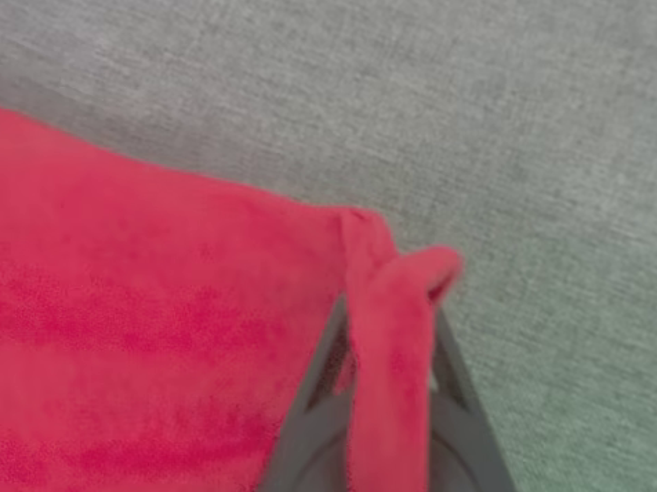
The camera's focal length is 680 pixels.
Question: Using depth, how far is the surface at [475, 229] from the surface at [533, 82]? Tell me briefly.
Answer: Taking depth into account, the surface at [475, 229] and the surface at [533, 82] are 0.038 m apart.

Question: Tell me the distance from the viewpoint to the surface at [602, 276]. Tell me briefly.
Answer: Along the camera's viewing axis, the surface at [602, 276] is 0.142 m out.

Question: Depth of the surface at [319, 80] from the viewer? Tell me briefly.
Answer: Along the camera's viewing axis, the surface at [319, 80] is 0.156 m out.

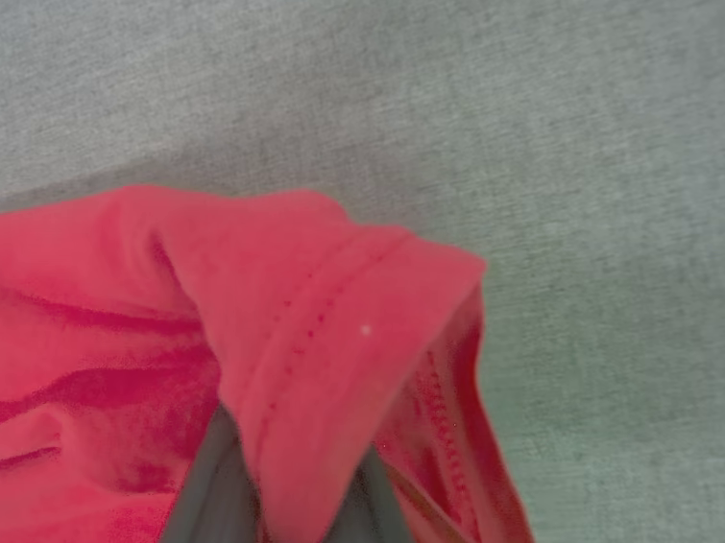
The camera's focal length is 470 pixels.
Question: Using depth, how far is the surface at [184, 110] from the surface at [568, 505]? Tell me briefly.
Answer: Taking depth into account, the surface at [184, 110] and the surface at [568, 505] are 0.175 m apart.

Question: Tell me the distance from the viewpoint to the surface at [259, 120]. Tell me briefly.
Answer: Along the camera's viewing axis, the surface at [259, 120] is 0.157 m out.

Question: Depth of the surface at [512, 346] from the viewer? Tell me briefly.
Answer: Along the camera's viewing axis, the surface at [512, 346] is 0.151 m out.

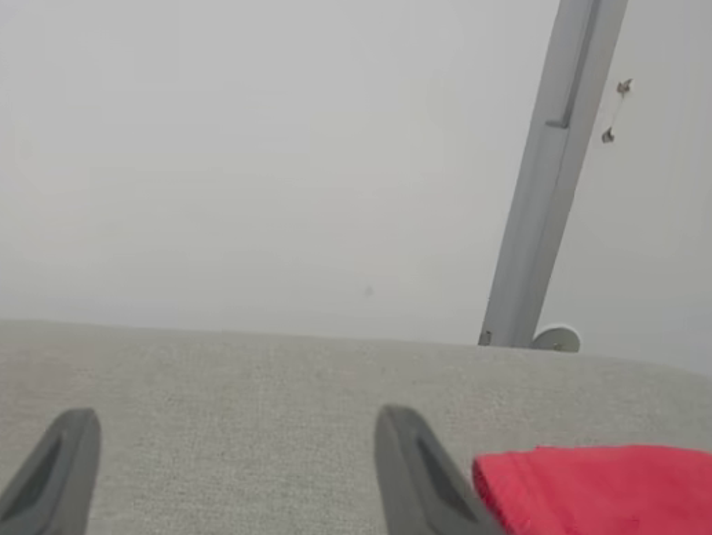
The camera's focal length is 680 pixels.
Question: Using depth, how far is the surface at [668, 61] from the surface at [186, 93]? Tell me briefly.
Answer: Taking depth into account, the surface at [668, 61] and the surface at [186, 93] are 0.395 m apart.

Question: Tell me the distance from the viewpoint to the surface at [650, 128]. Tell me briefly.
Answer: Along the camera's viewing axis, the surface at [650, 128] is 0.642 m out.

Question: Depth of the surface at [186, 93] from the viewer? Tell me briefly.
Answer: Along the camera's viewing axis, the surface at [186, 93] is 0.522 m out.

